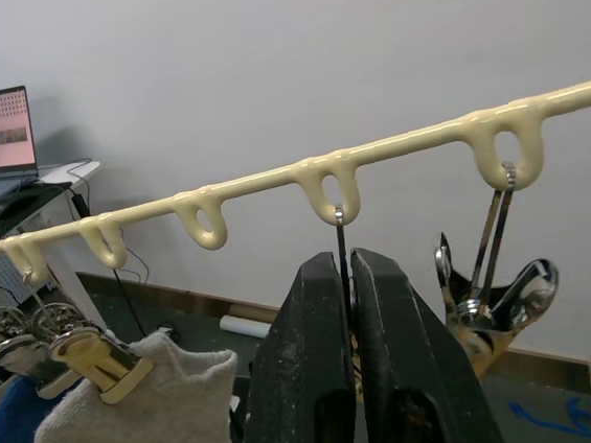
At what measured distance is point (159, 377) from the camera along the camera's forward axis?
16.6 cm

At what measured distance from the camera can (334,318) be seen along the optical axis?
0.071m

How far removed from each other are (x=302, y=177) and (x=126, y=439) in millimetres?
127

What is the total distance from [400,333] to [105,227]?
0.125 meters

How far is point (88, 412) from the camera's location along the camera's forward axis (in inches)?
5.91

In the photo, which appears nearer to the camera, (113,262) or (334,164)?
(334,164)

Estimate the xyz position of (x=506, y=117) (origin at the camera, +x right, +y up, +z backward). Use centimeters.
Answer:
(5.2, 2.6, -9.8)

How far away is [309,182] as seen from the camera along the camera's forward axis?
0.113 metres

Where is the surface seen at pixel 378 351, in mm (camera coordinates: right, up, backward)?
(14, -22, -68)

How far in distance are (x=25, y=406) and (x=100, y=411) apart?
0.031 meters

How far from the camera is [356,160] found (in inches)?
4.42

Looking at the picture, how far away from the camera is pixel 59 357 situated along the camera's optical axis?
0.143 meters

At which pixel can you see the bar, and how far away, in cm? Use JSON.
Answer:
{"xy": [391, 148], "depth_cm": 11.0}

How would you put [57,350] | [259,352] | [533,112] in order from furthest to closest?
[57,350]
[533,112]
[259,352]

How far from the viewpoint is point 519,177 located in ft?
0.351

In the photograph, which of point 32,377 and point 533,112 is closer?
point 533,112

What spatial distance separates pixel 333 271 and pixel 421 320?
21 millimetres

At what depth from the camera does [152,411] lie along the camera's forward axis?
166 mm
